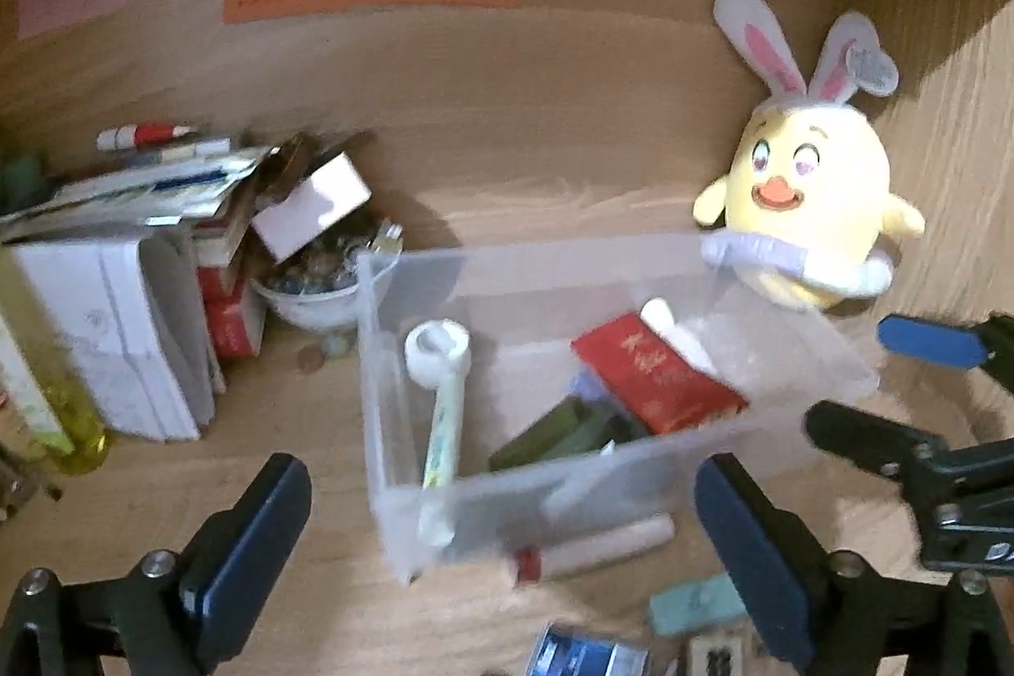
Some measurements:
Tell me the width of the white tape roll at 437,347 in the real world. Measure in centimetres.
3.8 cm

